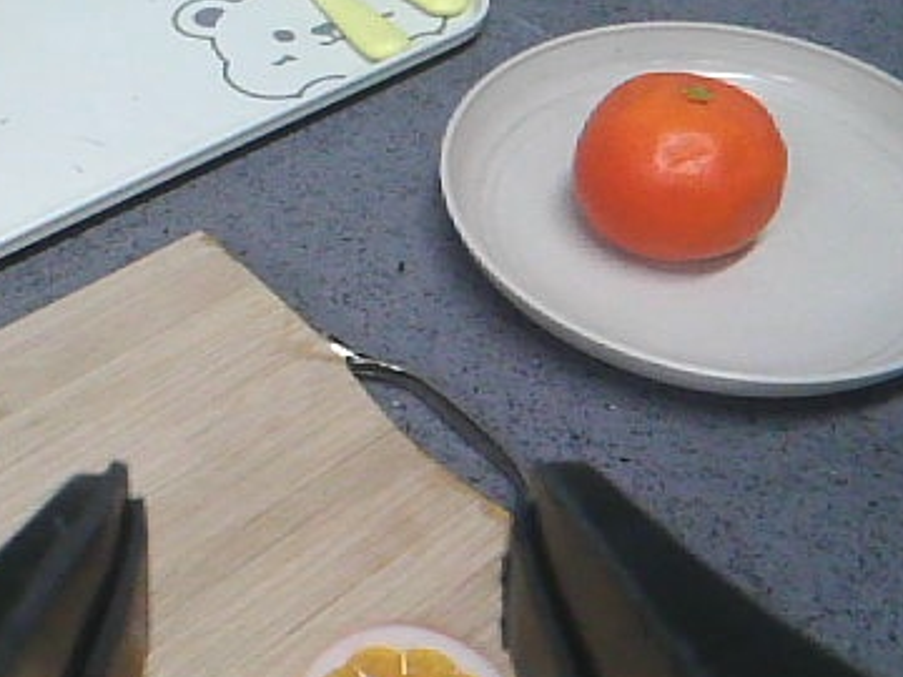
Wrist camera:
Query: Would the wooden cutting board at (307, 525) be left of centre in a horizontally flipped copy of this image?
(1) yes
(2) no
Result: (2)
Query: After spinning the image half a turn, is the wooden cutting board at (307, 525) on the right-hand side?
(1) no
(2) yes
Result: (2)
